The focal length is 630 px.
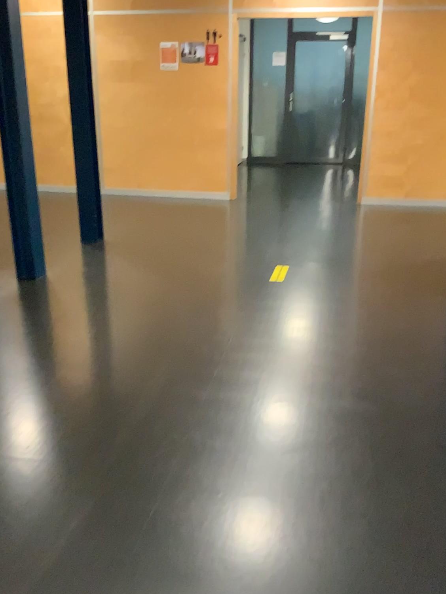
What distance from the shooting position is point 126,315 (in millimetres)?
3871

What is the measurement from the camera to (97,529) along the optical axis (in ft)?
6.66

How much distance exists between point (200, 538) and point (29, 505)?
615 millimetres

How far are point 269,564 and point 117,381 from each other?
1.43 m

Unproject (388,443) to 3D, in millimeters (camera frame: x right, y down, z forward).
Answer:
(673, 598, 2552)

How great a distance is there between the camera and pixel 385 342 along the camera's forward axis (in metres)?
3.48

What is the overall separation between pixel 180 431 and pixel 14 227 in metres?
2.52

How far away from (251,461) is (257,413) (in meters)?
0.39

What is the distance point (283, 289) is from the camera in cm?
429

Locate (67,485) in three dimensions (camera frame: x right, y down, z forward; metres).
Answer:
(-0.56, 0.68, 2.25)

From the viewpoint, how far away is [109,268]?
4612mm

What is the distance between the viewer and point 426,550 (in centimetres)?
196

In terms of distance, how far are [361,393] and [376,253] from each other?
2237 millimetres

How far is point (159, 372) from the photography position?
3183 millimetres

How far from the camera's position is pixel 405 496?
7.25ft

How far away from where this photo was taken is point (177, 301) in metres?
4.07

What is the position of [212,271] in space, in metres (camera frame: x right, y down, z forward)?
(-0.07, -0.18, 4.56)
